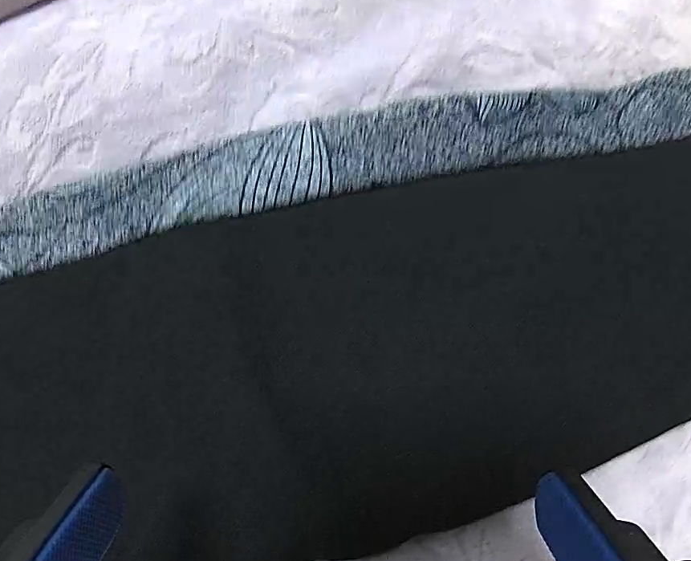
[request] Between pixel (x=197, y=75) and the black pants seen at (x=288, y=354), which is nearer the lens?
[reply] The black pants seen at (x=288, y=354)
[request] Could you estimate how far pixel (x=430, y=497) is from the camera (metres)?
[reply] 0.154 m
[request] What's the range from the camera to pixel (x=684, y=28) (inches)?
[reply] 7.8 in
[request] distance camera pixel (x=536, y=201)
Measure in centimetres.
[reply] 17.8 cm
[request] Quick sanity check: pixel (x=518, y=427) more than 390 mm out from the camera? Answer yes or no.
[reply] No
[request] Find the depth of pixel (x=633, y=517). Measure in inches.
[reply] 5.8 in
